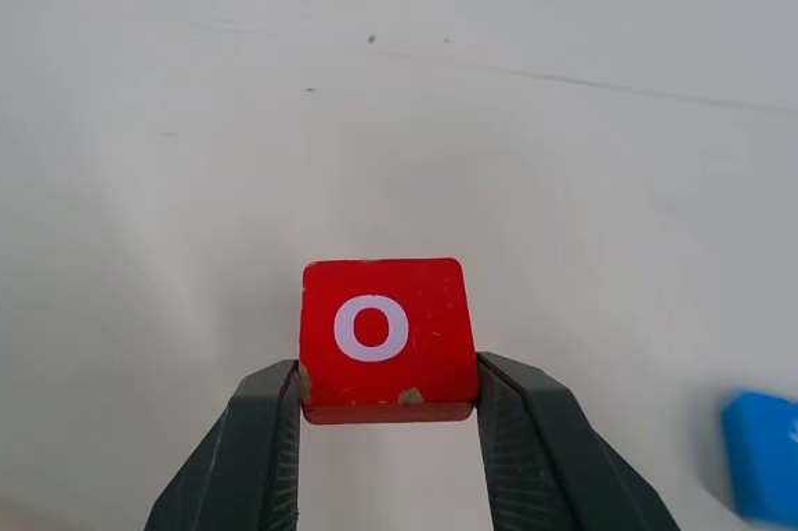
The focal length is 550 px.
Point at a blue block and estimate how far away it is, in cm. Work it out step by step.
Pixel: (771, 457)
Edge pixels: (764, 393), (764, 523)
Apparent size = 523 - 393 = 130 px
Actual size ≈ 3.1 cm
Depth = focal length * actual size / apparent size = 550 * 3.1 / 130 = 13.1 cm
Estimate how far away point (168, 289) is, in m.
0.16
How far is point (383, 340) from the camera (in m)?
0.10
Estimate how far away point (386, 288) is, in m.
0.11
